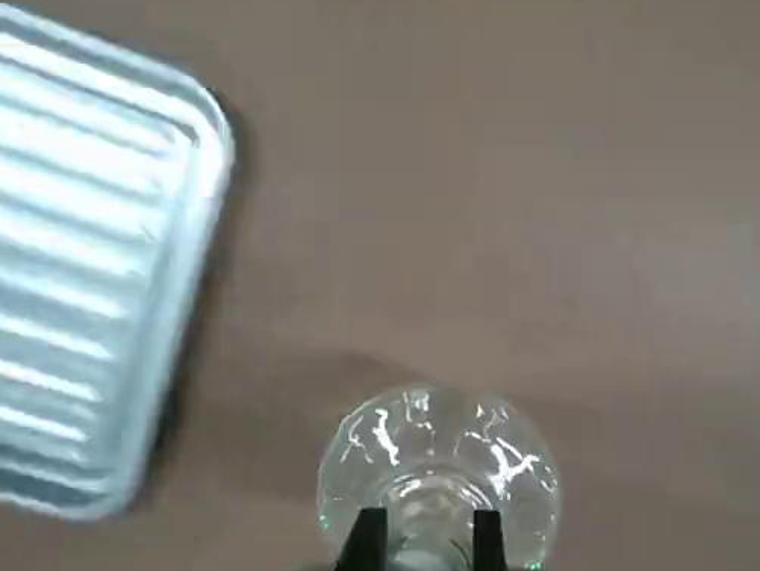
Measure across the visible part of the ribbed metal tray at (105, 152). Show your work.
True size ≈ 20.2 cm
Edge pixels: (104, 41), (104, 515)
Size in pixels = 515 − 41 = 474 px
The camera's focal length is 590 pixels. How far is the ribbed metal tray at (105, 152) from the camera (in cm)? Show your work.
Distance from the camera = focal length × true size ÷ size in pixels = 590 × 20.2 ÷ 474 = 25.1 cm
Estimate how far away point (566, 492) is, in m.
0.289
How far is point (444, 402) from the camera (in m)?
0.197
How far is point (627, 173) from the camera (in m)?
0.268
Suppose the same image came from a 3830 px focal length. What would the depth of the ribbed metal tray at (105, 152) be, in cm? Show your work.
Distance from the camera = focal length × true size ÷ size in pixels = 3830 × 20.2 ÷ 474 = 163.2 cm
